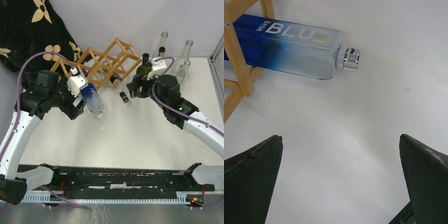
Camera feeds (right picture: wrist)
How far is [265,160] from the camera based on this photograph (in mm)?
114

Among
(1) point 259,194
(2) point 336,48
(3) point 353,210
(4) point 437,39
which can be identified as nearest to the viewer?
(1) point 259,194

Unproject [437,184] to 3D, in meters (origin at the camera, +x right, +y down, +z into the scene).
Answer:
(0.046, 0.033, 0.089)

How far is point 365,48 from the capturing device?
1.217ft

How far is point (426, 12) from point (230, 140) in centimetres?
45.5

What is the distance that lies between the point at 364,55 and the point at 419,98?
0.128m

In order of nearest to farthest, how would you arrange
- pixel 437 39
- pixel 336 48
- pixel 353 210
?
pixel 336 48, pixel 437 39, pixel 353 210

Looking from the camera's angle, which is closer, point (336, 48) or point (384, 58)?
point (336, 48)

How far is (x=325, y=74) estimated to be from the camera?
0.305 meters

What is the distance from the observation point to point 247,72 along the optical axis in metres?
0.305

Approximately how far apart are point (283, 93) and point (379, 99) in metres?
0.187

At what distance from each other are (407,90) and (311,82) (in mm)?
179

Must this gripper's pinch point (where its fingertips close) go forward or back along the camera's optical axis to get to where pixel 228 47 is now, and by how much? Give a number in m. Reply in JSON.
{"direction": "forward", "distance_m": 0.109}

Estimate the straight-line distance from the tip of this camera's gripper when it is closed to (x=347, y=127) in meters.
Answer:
0.240

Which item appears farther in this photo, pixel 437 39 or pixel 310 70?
pixel 437 39

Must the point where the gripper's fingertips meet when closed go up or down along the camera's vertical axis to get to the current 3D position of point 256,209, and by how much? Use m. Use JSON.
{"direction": "down", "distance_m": 0.031}

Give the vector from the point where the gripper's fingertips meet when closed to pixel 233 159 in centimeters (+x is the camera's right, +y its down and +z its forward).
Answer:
(-5.2, 0.4, -5.1)

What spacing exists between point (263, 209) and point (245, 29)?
0.890ft

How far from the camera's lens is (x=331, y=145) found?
0.396 metres

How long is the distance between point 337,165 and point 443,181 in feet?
1.066

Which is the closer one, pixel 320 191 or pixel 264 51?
pixel 264 51

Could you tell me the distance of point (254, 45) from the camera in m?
0.300

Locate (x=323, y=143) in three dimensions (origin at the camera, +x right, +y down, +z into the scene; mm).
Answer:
(-24, 61, 398)

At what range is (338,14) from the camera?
0.374 metres

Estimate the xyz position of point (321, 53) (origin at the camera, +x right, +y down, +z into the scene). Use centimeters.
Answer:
(-2.0, -8.2, 28.3)

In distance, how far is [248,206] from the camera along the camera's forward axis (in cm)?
9.5

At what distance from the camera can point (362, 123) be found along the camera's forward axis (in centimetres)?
38.2
